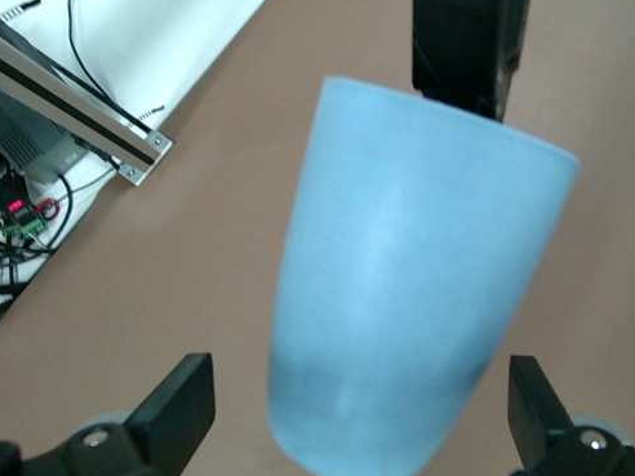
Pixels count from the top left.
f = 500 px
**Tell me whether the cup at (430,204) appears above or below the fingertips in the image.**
Above.

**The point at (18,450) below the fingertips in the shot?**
Yes.

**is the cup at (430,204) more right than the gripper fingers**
Yes.

